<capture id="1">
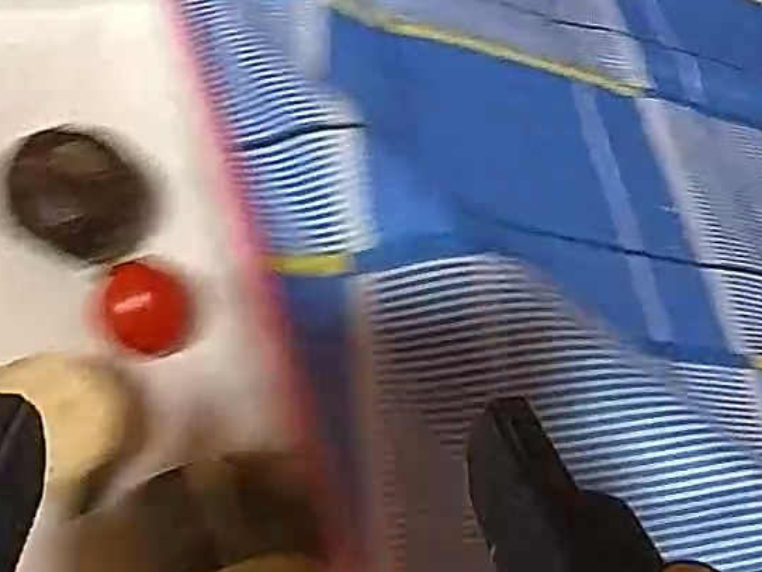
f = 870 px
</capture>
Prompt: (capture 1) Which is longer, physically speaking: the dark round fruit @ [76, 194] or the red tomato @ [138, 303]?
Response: the dark round fruit

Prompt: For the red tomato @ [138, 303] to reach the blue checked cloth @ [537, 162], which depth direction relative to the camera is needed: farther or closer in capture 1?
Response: farther

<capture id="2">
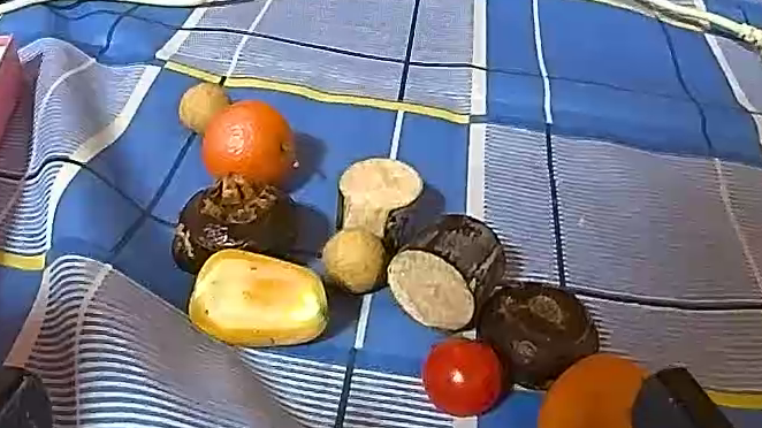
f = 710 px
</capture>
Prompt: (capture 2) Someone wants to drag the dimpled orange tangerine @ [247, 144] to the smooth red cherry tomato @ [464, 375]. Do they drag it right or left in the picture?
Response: right

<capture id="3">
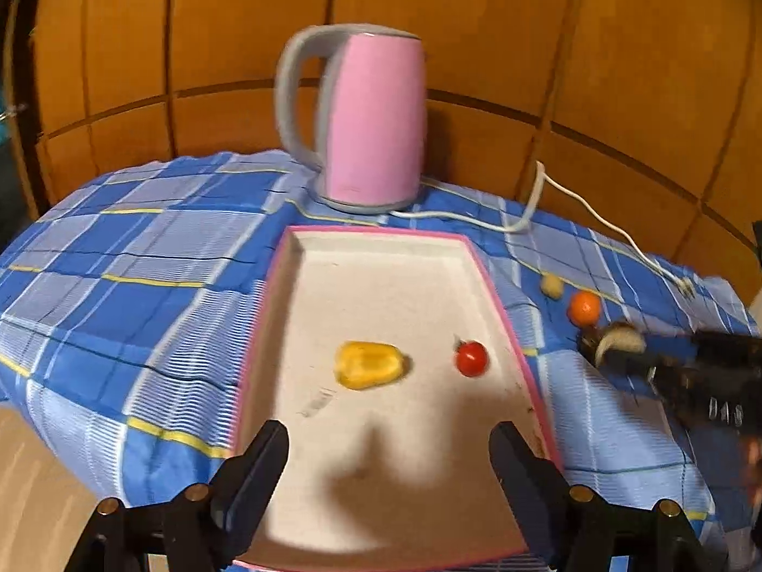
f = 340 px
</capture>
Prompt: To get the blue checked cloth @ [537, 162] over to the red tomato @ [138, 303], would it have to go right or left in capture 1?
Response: left

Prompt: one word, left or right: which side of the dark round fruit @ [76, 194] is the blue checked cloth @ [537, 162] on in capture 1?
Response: right

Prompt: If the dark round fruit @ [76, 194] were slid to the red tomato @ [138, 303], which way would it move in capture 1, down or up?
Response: down

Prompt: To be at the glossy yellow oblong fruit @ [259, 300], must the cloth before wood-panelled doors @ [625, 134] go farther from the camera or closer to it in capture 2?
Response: closer

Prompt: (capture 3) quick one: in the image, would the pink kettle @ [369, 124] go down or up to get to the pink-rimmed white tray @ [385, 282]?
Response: down

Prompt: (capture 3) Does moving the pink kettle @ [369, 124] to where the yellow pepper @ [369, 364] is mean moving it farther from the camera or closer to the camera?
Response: closer

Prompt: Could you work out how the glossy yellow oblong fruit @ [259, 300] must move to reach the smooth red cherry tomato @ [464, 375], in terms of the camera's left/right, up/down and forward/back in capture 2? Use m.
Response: right 0.066 metres, then down 0.022 metres, then back 0.014 metres

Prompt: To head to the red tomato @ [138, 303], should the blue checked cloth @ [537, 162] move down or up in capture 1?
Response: down

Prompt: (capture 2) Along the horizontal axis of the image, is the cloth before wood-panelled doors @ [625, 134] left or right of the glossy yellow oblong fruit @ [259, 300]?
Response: right

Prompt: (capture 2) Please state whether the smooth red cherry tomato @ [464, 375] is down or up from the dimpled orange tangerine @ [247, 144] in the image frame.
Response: down

